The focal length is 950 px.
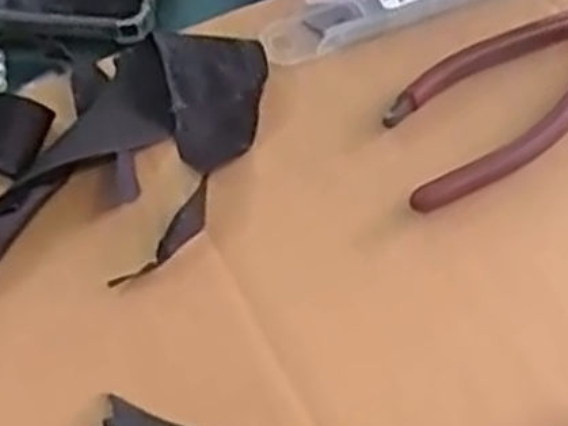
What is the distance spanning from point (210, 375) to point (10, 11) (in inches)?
7.05

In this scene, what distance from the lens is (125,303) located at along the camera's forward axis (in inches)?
12.25

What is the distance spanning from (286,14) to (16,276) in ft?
0.48

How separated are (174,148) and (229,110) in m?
0.02

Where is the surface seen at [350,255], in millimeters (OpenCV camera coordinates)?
(22, 14, 322)

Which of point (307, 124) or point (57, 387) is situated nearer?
point (57, 387)

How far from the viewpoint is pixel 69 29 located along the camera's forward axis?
39.0 centimetres

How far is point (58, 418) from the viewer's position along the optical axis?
29.3 cm

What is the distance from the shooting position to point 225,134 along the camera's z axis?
34.7 cm

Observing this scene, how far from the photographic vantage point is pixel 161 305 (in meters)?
0.31

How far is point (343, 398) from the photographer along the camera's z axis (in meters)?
0.30

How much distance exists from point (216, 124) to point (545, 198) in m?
0.12

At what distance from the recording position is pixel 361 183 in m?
0.33

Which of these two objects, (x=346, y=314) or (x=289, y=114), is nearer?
(x=346, y=314)

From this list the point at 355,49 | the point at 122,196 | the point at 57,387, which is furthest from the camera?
the point at 355,49

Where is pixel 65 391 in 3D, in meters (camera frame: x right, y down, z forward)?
(-0.067, 0.055, 0.297)

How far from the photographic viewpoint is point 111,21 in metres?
0.39

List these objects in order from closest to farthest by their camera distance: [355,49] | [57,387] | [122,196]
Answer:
[57,387], [122,196], [355,49]

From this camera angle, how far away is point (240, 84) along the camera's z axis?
1.160ft

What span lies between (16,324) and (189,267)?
0.187 feet

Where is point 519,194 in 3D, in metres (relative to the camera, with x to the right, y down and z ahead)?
(0.082, -0.006, 0.326)

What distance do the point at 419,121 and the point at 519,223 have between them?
54 mm

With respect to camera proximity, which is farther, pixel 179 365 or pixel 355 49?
pixel 355 49
